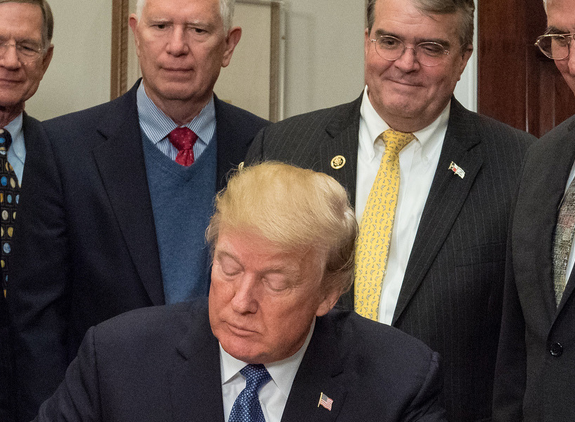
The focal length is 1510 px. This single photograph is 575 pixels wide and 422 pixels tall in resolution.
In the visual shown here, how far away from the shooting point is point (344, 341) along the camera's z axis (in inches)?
97.2

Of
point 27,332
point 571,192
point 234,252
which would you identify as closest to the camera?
point 234,252

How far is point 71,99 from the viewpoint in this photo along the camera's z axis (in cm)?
448

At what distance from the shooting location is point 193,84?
3.39m

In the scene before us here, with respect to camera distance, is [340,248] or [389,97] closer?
[340,248]

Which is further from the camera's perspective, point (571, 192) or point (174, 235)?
point (174, 235)

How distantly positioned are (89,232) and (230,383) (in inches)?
39.2

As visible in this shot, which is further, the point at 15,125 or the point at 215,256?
the point at 15,125

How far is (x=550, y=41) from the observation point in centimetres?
278

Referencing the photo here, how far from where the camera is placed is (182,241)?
11.0 ft

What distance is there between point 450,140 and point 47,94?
1685 mm

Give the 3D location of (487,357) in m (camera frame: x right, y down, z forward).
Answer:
(0.41, 0.30, 3.06)

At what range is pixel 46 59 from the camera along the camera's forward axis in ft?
12.5

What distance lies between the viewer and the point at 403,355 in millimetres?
2503

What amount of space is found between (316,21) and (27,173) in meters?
1.46

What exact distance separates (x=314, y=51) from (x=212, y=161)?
1255 millimetres

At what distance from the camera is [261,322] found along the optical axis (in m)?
2.33

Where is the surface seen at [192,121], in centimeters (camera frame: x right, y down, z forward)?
(-22, -20, 348)

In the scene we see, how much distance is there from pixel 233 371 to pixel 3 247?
123 centimetres

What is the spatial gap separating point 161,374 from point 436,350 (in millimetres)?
808

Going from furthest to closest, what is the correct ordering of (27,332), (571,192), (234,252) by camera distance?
(27,332)
(571,192)
(234,252)

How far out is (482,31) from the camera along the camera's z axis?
488 centimetres

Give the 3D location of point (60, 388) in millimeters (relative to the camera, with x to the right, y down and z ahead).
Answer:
(-370, 289, 2457)
